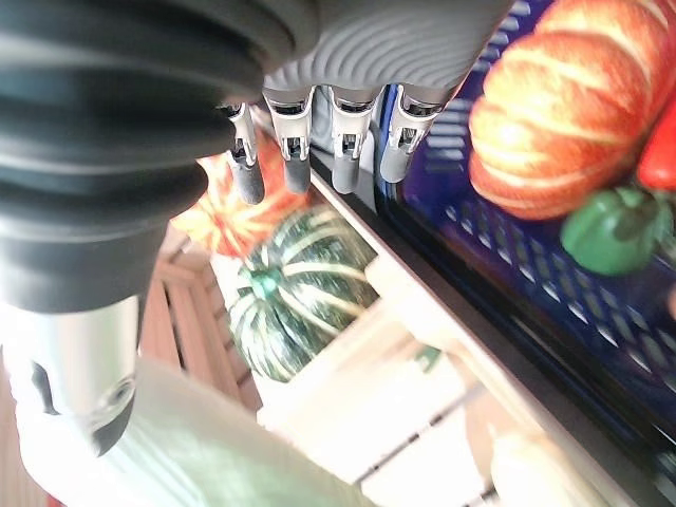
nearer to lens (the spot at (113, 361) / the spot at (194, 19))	the spot at (194, 19)
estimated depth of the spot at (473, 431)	0.365 m
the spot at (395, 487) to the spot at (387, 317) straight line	0.219 m
